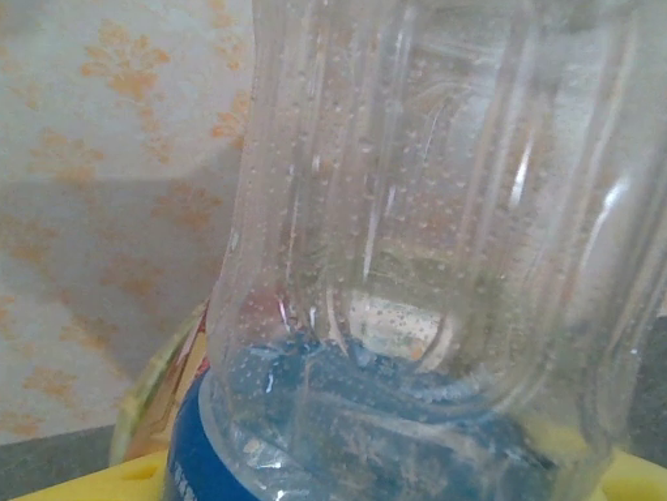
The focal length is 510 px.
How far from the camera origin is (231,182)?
42.4 cm

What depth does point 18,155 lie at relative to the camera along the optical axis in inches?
15.19

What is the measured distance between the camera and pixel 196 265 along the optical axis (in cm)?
47.7

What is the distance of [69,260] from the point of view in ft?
1.49

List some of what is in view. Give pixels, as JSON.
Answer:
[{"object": "clear bottle", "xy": [427, 243]}]

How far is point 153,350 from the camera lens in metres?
0.54

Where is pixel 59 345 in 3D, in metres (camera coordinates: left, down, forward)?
(0.279, 0.097, 0.521)

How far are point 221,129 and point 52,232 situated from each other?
17.4 centimetres

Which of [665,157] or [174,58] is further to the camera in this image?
[665,157]

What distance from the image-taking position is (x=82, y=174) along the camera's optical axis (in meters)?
0.40

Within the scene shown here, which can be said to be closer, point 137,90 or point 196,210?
point 137,90

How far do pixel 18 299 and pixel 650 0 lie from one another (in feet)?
1.80

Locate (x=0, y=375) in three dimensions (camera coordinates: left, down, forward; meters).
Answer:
(0.351, 0.132, 0.539)

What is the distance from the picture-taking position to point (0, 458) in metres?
0.60

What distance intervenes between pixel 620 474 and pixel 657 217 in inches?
19.11

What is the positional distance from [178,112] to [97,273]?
18.1cm

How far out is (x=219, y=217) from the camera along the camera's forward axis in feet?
1.46

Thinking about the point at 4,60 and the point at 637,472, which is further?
the point at 4,60
